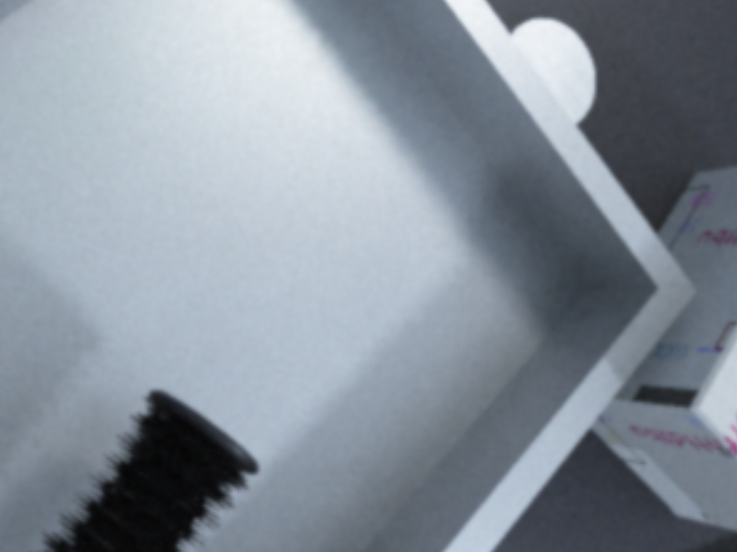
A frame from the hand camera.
(1) Tell me the distance from the viewpoint to the tray seen at column 48, row 263. Answer in a sentence.
Solution: The camera sees the tray seen at column 48, row 263 at a depth of 15.5cm.
(2) How far from the camera would you say pixel column 563, row 116 is? Answer in a sentence.
Solution: From the viewpoint of this photo, pixel column 563, row 116 is 17.9cm away.
(3) distance from camera to pixel column 410, row 23? Answer in a sentence.
Solution: In this image, the depth of pixel column 410, row 23 is roughly 18.0cm.
(4) Depth reading at pixel column 288, row 433? Answer in a sentence.
Solution: The camera's distance to pixel column 288, row 433 comes out to 17.3cm.
(5) Estimate, in the real 3D scene, the distance from pixel column 563, row 116 to the tray seen at column 48, row 263. Answer in a sentence.
Solution: The 3D distance between pixel column 563, row 116 and the tray seen at column 48, row 263 comes to 9.4cm.
(6) What's the distance to the coin seen at column 558, row 63 from the camera position? Answer in a sentence.
Solution: The camera's distance to the coin seen at column 558, row 63 comes out to 20.6cm.
(7) At what distance from the camera does pixel column 630, row 156 appear? Answer in a sentence.
Solution: In this image, the depth of pixel column 630, row 156 is roughly 21.6cm.
